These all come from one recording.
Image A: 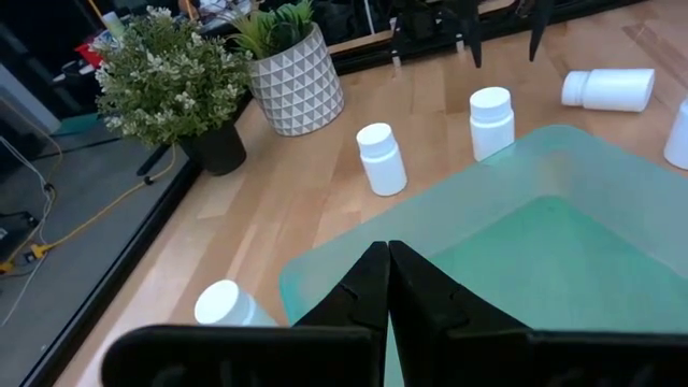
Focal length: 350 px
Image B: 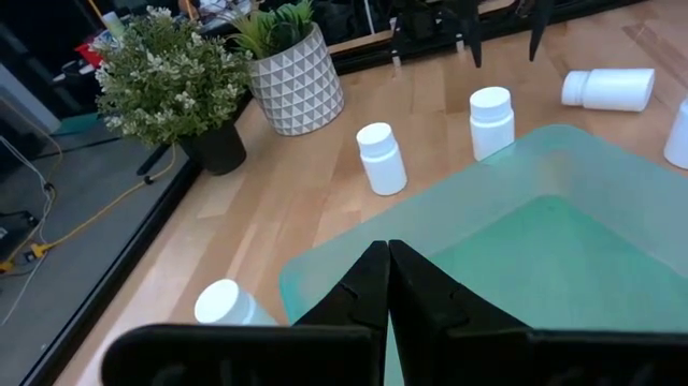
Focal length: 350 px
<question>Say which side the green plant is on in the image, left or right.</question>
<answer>Left</answer>
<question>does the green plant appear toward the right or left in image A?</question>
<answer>Left</answer>
